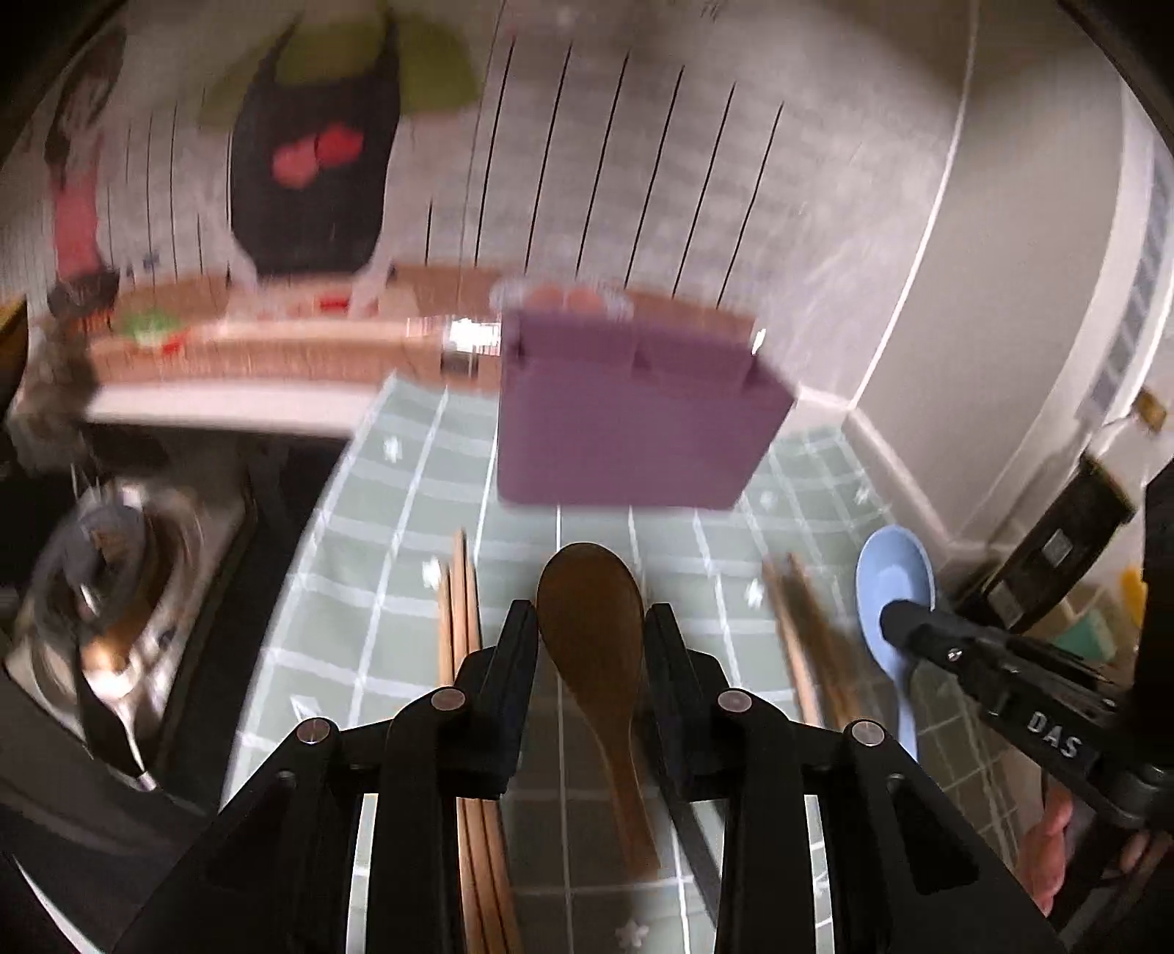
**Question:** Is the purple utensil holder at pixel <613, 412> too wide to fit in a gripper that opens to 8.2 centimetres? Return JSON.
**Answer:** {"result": true}

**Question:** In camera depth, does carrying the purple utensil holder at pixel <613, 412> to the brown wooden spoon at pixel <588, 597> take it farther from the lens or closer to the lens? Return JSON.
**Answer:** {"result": "closer"}

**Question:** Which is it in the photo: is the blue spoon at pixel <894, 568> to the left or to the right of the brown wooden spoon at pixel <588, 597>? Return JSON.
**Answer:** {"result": "right"}

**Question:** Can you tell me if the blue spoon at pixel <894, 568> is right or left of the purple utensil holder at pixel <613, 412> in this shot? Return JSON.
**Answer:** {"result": "right"}

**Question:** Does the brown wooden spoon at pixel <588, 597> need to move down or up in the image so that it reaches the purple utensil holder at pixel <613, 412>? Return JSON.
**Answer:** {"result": "up"}

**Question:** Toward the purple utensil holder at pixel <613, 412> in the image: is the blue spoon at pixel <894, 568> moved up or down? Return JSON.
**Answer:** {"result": "up"}

